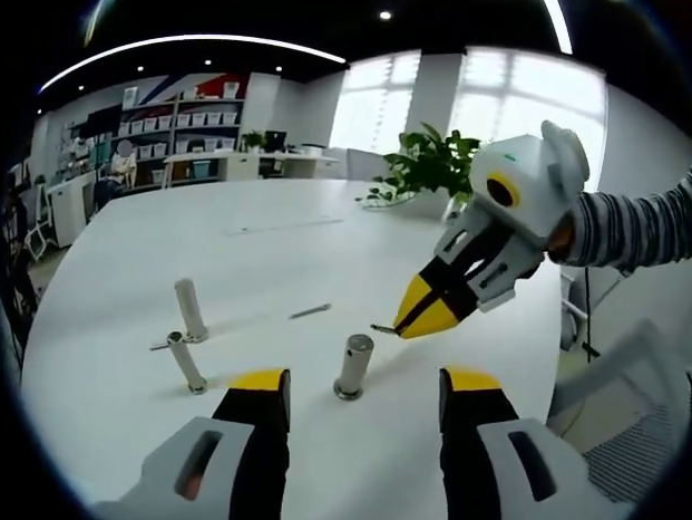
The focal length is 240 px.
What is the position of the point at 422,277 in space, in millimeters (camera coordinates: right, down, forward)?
(63, 14, 187)

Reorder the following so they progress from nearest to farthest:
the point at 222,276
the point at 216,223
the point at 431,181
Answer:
the point at 222,276 < the point at 216,223 < the point at 431,181

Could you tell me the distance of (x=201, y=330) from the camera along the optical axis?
202 mm

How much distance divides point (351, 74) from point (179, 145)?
3.52 meters

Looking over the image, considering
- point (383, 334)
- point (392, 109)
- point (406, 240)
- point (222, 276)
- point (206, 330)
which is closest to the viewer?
point (206, 330)

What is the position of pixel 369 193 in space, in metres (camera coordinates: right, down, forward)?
(0.108, -0.312, 1.075)

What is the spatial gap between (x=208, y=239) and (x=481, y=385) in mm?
474

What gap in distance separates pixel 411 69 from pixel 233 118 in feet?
11.37

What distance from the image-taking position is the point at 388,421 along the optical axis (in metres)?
0.17

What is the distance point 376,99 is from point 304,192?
326.5 cm

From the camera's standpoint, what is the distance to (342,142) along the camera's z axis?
3803mm

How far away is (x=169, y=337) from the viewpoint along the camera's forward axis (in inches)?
5.05

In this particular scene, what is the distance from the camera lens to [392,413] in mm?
172

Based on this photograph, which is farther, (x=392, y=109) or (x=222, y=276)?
(x=392, y=109)

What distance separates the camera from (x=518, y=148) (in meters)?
0.11

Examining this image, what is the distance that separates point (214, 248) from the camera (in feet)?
1.25

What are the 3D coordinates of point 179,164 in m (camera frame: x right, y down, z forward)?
(-3.158, -1.814, 3.386)

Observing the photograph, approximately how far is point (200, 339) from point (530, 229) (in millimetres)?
303

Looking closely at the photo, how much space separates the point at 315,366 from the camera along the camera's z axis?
0.21 meters

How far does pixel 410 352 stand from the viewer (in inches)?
9.58

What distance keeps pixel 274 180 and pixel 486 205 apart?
104.2 cm

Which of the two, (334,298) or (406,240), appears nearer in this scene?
(334,298)

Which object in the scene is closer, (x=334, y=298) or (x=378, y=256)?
(x=334, y=298)
